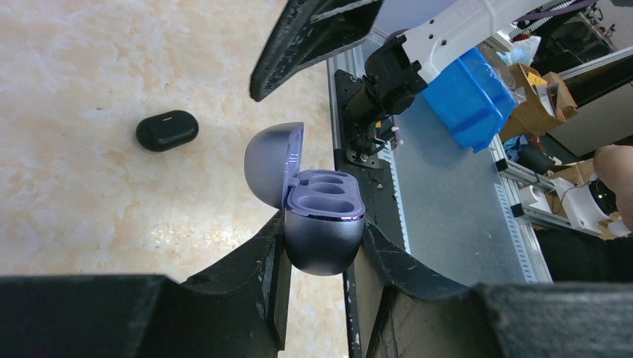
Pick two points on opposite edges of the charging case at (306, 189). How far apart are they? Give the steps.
Real size ≈ 6.0 cm
Opposite edges: (271, 127), (348, 265)
Size in pixels = sqrt((348 - 271)^2 + (265 - 127)^2) = 158 px
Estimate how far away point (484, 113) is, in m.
0.674
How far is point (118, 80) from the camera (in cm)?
35.7
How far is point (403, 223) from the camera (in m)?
0.522
